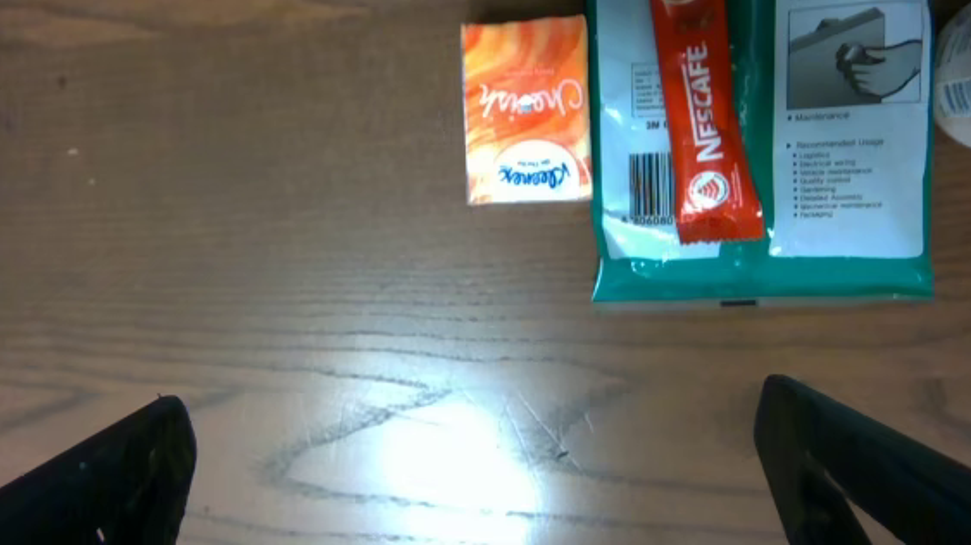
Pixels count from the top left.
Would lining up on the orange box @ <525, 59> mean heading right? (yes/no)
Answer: yes
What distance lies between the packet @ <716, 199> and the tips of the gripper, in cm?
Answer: Roughly 17.4 cm.
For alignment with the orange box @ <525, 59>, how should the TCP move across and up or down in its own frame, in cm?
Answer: Move 2.5 cm right and 4.1 cm up.
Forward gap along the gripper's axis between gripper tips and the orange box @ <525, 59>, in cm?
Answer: 15.9 cm or so.
